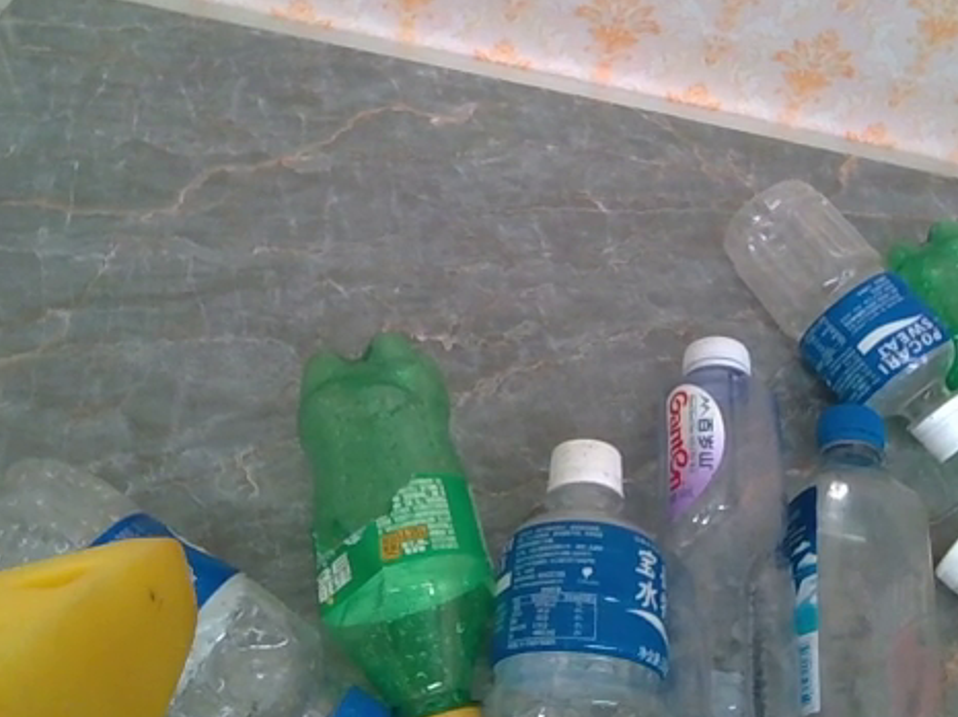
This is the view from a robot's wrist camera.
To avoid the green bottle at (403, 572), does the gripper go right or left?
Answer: right
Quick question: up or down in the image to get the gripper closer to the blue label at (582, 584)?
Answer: down
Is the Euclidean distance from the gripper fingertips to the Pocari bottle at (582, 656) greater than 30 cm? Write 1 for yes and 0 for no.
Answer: 0
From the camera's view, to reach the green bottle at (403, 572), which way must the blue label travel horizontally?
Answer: left
